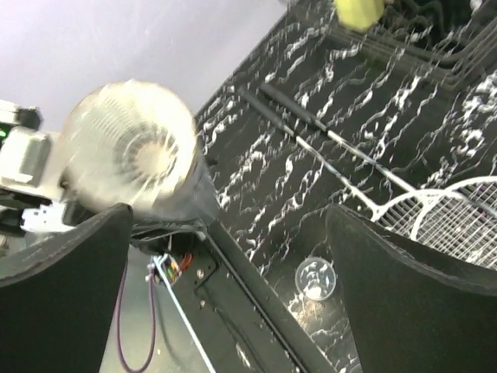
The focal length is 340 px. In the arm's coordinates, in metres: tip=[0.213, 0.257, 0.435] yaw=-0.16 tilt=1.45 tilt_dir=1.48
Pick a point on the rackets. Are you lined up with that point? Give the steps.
Rackets: pixel (464, 213)
Going straight down, the gripper lands at: (401, 323)
Offset right in the picture ≈ 0.114 m
Offset up in the picture ≈ 0.127 m
Picture right, in the arm's axes = (cos(yaw), sin(yaw)) = (cos(-0.16), sin(-0.16)) = (0.987, -0.159)
Picture up, in the arm's axes = (-sin(yaw), cos(yaw)) = (0.159, 0.987)
Move = offset right × picture right + offset up × picture up = 0.114 × (0.987, -0.159) + 0.127 × (0.159, 0.987) = (0.133, 0.107) m
Goal = tip + move = (0.213, 0.257) + (0.133, 0.107) = (0.346, 0.364) m
Length of the move = √(0.133² + 0.107²) = 0.171 m
Lined up (within 0.02 m)? 0.171 ≥ 0.02, so no
